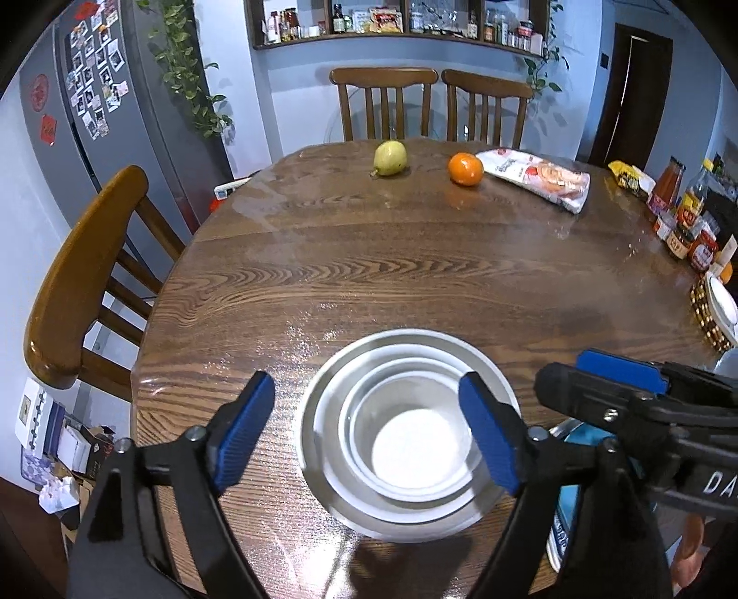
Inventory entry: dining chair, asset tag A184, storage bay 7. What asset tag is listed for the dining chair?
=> The asset tag is A184.
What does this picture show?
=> A gripper with blue pads reaches over nested round bowls on a brown wooden table, with fruit, a snack bag, bottles and jars, wooden chairs and a grey fridge around it.
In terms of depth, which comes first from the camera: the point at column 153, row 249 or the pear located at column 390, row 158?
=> The pear located at column 390, row 158.
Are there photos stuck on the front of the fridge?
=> Yes, there are many small photos on the fridge.
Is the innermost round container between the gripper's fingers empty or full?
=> It is empty.
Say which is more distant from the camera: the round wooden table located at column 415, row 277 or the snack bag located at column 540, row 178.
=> The snack bag.
